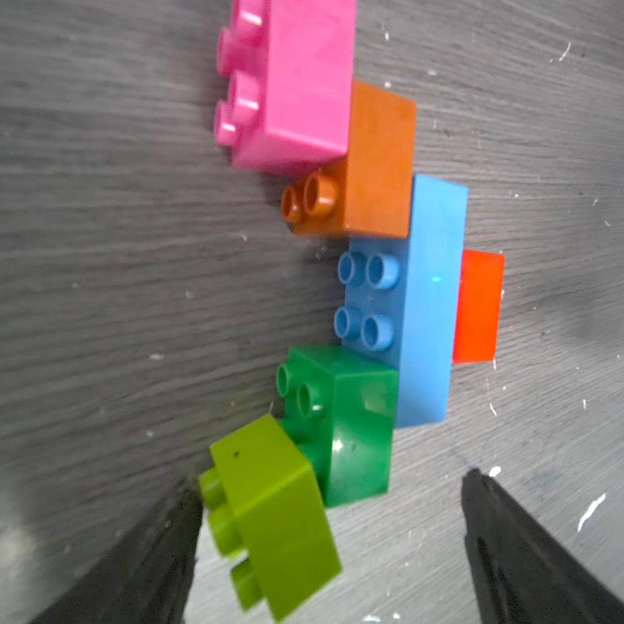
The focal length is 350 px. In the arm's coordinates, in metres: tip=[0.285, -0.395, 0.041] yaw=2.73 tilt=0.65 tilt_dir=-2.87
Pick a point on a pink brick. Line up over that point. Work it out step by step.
Pink brick: at (286, 44)
Where the gripper would land: (328, 497)
Error right in the picture ~ -0.017 m
Error up in the picture ~ 0.099 m
Picture right, in the arm's axes = (cos(yaw), sin(yaw)) = (cos(2.73), sin(2.73)) = (-0.916, 0.400)
Picture up, in the arm's axes = (-sin(yaw), cos(yaw)) = (-0.400, -0.916)
Move = error right * picture right + error up * picture up = -0.017 * (-0.916, 0.400) + 0.099 * (-0.400, -0.916) = (-0.024, -0.097) m
New position = tip + move = (0.285, -0.395) + (-0.024, -0.097) = (0.261, -0.492) m
Length of the move = sqrt((-0.024)**2 + (-0.097)**2) = 0.100 m
Already lined up (within 0.02 m)? 0.100 >= 0.02, so no
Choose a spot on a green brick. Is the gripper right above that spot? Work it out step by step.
Green brick: at (338, 388)
Where the gripper would land: (328, 497)
Error right in the picture ~ -0.004 m
Error up in the picture ~ 0.032 m
Picture right, in the arm's axes = (cos(yaw), sin(yaw)) = (cos(2.73), sin(2.73)) = (-0.916, 0.400)
Picture up, in the arm's axes = (-sin(yaw), cos(yaw)) = (-0.400, -0.916)
Move = error right * picture right + error up * picture up = -0.004 * (-0.916, 0.400) + 0.032 * (-0.400, -0.916) = (-0.009, -0.031) m
New position = tip + move = (0.285, -0.395) + (-0.009, -0.031) = (0.276, -0.426) m
Length of the move = sqrt((-0.009)**2 + (-0.031)**2) = 0.032 m
Lined up (within 0.02 m)? 0.032 >= 0.02, so no
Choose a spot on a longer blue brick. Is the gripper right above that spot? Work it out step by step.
Longer blue brick: at (400, 276)
Where the gripper would land: (328, 497)
Error right in the picture ~ 0.015 m
Error up in the picture ~ 0.056 m
Picture right, in the arm's axes = (cos(yaw), sin(yaw)) = (cos(2.73), sin(2.73)) = (-0.916, 0.400)
Picture up, in the arm's axes = (-sin(yaw), cos(yaw)) = (-0.400, -0.916)
Move = error right * picture right + error up * picture up = 0.015 * (-0.916, 0.400) + 0.056 * (-0.400, -0.916) = (-0.036, -0.045) m
New position = tip + move = (0.285, -0.395) + (-0.036, -0.045) = (0.249, -0.440) m
Length of the move = sqrt((-0.036)**2 + (-0.045)**2) = 0.058 m
Lined up (within 0.02 m)? 0.058 >= 0.02, so no
